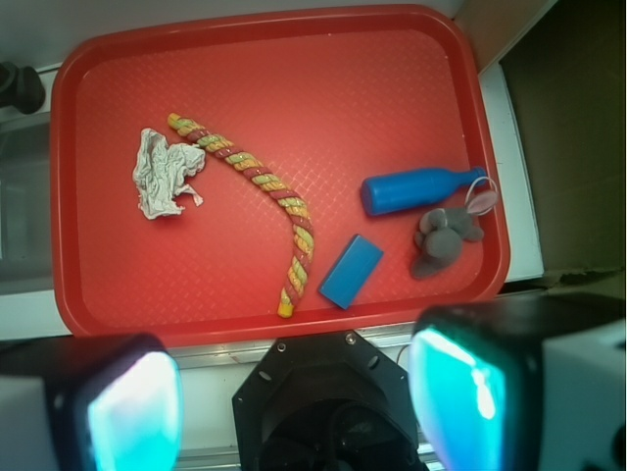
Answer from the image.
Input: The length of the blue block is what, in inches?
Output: In the real world, the longest dimension of the blue block is about 2.4 inches.
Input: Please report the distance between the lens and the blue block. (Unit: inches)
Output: Relative to the camera, the blue block sits at a depth of 11.1 inches.
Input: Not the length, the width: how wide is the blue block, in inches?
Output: The physical width of the blue block comes out to 1.2 inches.
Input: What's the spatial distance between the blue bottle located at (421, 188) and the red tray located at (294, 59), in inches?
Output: The distance from the blue bottle to the red tray is 6.8 inches.
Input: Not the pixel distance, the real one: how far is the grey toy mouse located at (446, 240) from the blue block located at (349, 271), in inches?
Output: The Euclidean distance from the grey toy mouse to the blue block measures 3.3 inches.
